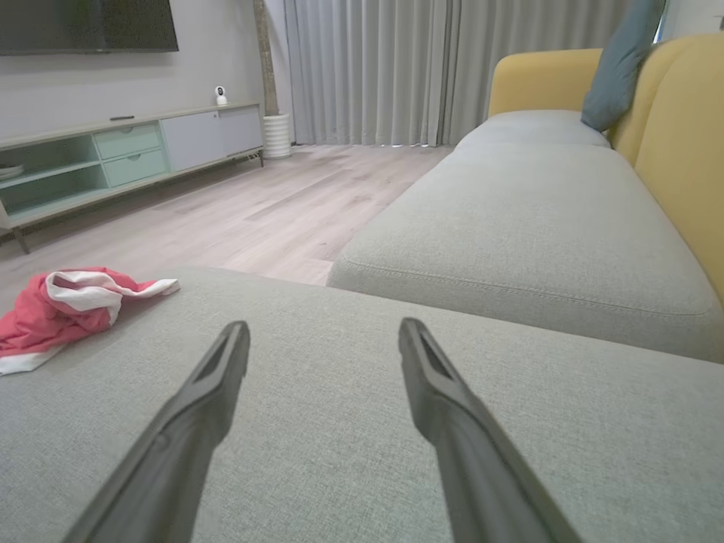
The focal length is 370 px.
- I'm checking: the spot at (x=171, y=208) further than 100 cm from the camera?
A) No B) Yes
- B
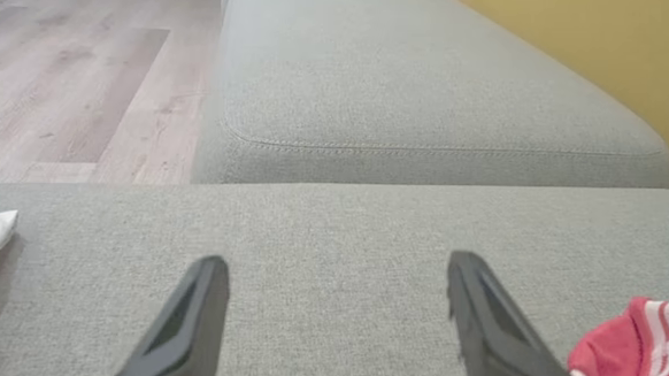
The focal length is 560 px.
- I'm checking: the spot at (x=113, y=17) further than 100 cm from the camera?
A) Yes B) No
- A
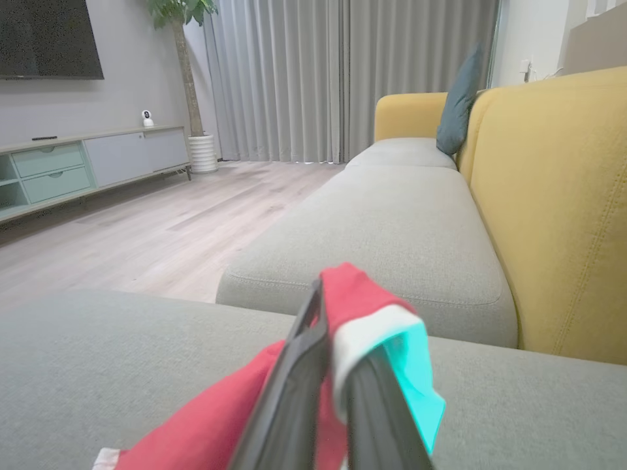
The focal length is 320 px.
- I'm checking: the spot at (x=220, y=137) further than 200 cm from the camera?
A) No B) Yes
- B
